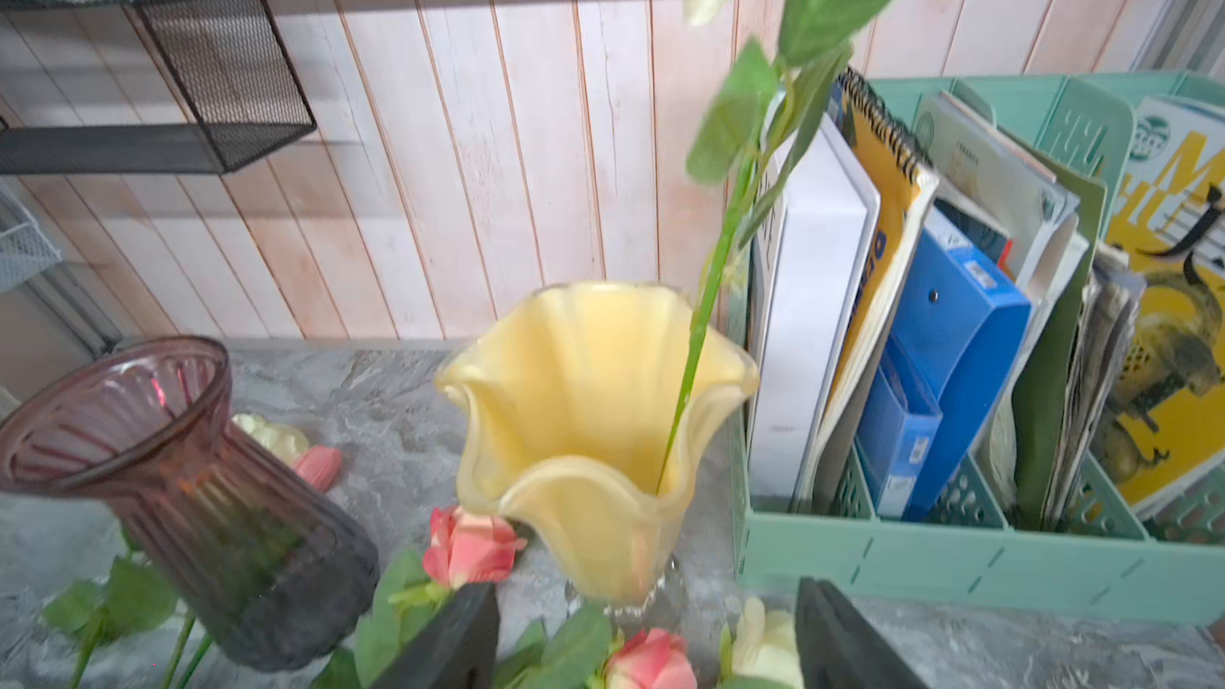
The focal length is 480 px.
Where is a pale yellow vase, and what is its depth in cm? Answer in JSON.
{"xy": [565, 382], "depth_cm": 27.8}
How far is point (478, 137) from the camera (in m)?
0.497
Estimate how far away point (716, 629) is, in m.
0.358
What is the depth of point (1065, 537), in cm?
29.3
